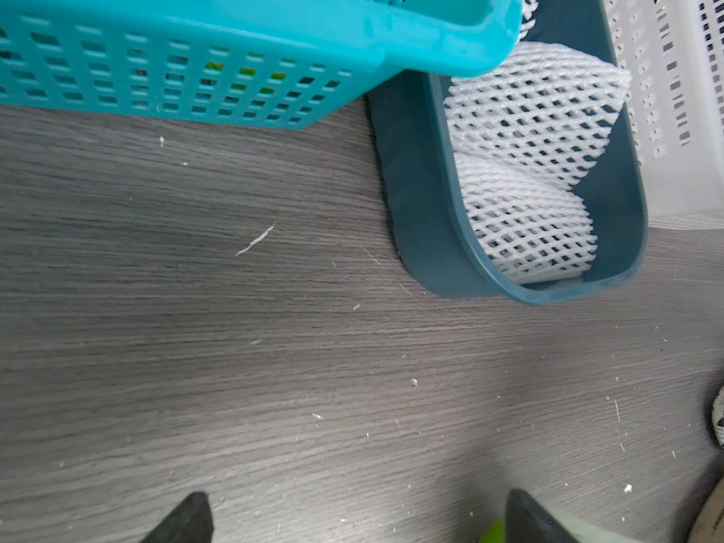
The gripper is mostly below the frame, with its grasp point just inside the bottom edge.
Input: From the jaws, how far left or right is the teal basket @ column 303, row 49?
Output: The horizontal offset in the image from the tool tip to the teal basket @ column 303, row 49 is 1.1 cm left.
Input: tcp to the teal basket @ column 303, row 49 along the approach axis, how far
Output: Along the tool axis, the teal basket @ column 303, row 49 sits beyond the tool tip by 3.5 cm.
Input: on the wrist cam picture how far up or down is the teal basket @ column 303, row 49 from where the fingers aim
Output: In the wrist view, the vertical jog that puts the tool tip in line with the teal basket @ column 303, row 49 is 10.0 cm up.
